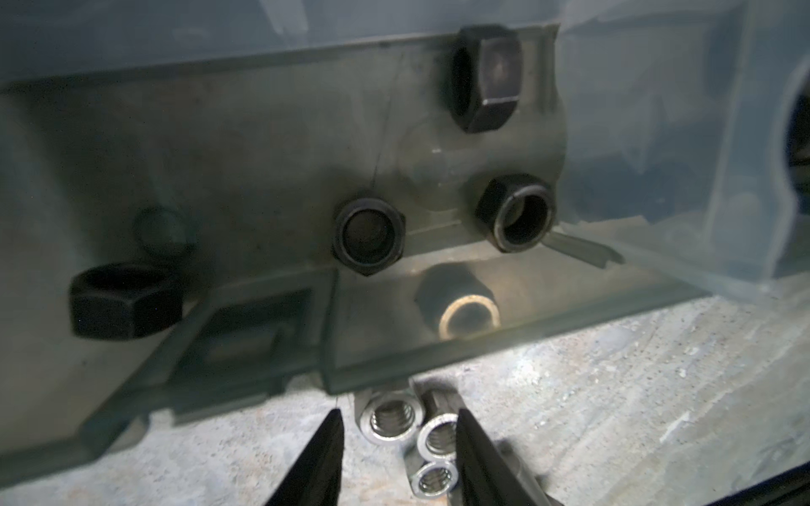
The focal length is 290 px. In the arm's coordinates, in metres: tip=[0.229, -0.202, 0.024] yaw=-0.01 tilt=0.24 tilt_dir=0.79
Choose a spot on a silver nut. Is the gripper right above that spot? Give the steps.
Silver nut: at (389, 410)
Spot straight below the gripper: (390, 394)
Offset right in the image ≈ 0.000 m
Offset up in the image ≈ -0.009 m
Image right, in the arm's axes = (cos(yaw), sin(yaw)) = (cos(-0.01), sin(-0.01)) = (1.000, -0.010)
Image up, in the arm's axes = (-sin(yaw), cos(yaw)) = (0.010, 1.000)
Move = offset right × image right + offset up × image up = 0.000 × (1.000, -0.010) + (-0.009) × (0.010, 1.000) = (0.000, -0.009) m
New position = tip + move = (0.229, -0.202) + (0.000, -0.009) = (0.229, -0.211) m
Length of the move = √(0.000² + (-0.009)²) = 0.009 m
Lined up (within 0.02 m)? 0.009 < 0.02, so yes
